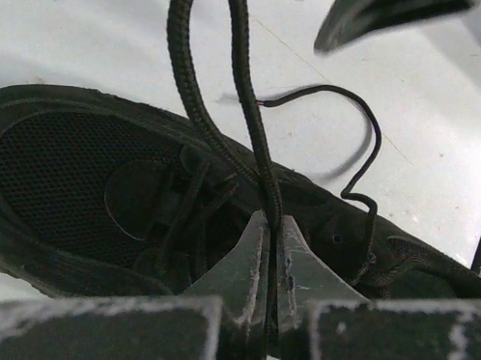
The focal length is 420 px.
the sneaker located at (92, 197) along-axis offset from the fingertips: 7 mm
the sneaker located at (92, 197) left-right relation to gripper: left
